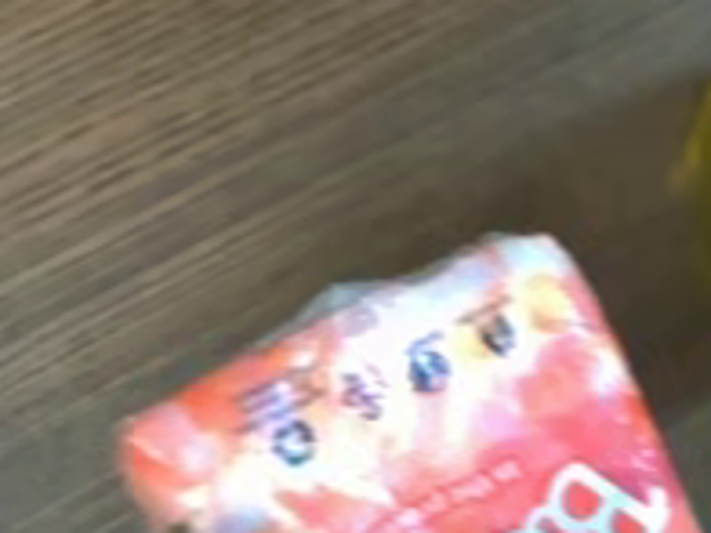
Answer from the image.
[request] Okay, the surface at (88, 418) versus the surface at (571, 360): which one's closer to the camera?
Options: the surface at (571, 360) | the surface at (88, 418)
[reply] the surface at (571, 360)
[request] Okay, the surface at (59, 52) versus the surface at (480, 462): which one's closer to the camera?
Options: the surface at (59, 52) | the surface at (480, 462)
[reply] the surface at (480, 462)
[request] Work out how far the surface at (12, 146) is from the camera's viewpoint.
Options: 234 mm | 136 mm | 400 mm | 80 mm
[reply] 234 mm
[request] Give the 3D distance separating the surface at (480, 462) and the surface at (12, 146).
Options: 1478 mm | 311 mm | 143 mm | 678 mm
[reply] 143 mm
